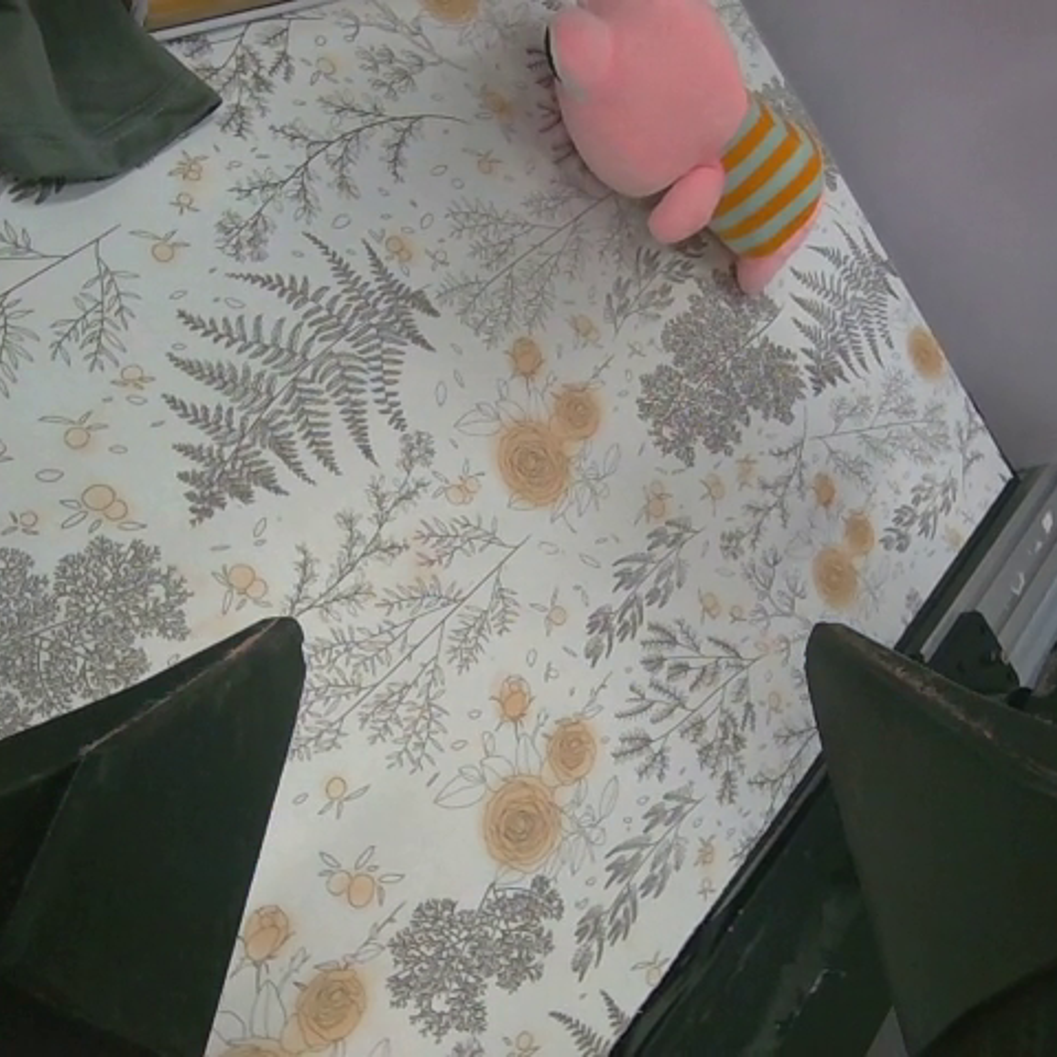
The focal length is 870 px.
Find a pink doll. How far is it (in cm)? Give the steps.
Pixel: (659, 111)
Edge pixels: (613, 187), (742, 88)
Size in pixels = sqrt((742 - 613)^2 + (187 - 88)^2) = 163 px
Actual size ≈ 8.7 cm
Depth = focal length * actual size / size in pixels = 870 * 8.7 / 163 = 46.4 cm
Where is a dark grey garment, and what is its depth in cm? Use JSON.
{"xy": [53, 89], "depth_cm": 31.8}
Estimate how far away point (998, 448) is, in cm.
71.8
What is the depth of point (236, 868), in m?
0.122
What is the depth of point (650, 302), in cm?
49.9
